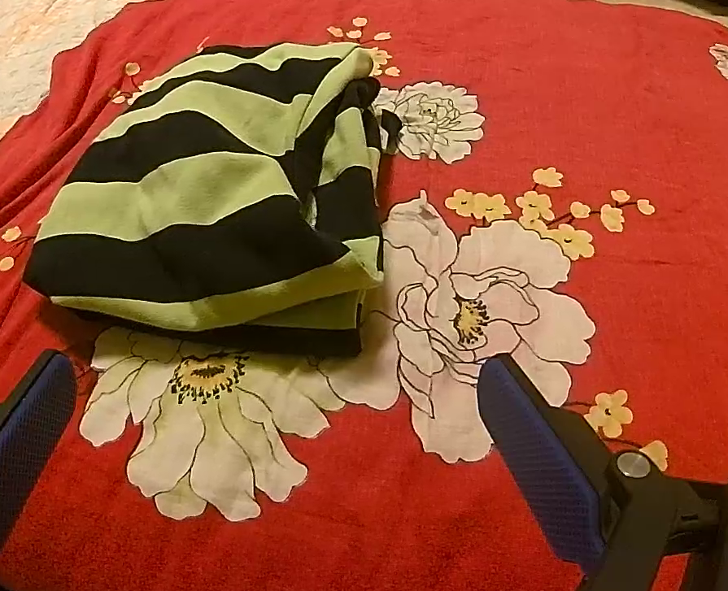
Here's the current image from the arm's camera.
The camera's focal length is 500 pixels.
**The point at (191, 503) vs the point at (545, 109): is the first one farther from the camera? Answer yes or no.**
No

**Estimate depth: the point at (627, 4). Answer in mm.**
504

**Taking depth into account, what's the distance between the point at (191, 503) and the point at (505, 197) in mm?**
265

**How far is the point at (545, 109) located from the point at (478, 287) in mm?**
202

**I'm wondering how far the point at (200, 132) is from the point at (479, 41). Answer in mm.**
328

